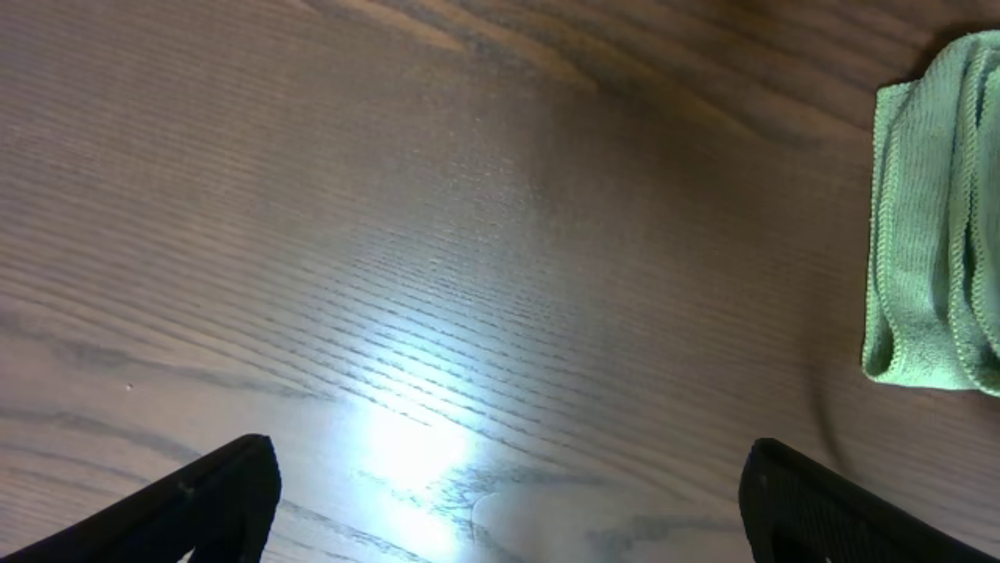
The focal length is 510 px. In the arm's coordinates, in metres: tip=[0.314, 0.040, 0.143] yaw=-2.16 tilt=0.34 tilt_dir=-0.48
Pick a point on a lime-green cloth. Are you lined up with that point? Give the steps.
Lime-green cloth: at (932, 326)
Going straight down, the gripper lands at: (513, 315)
Gap right in the picture ~ 0.195 m
Gap up in the picture ~ 0.000 m
Picture right, in the arm's axes = (cos(yaw), sin(yaw)) = (cos(-2.16), sin(-2.16)) = (-0.556, -0.831)
Picture up, in the arm's axes = (-sin(yaw), cos(yaw)) = (0.831, -0.556)
Move = gap right * picture right + gap up * picture up = 0.195 * (-0.556, -0.831) + 0.000 * (0.831, -0.556) = (-0.108, -0.162) m
New position = tip + move = (0.314, 0.040) + (-0.108, -0.162) = (0.206, -0.122) m
Distance to move = sqrt((-0.108)**2 + (-0.162)**2) = 0.195 m
Lined up (within 0.02 m)? 0.195 >= 0.02, so no
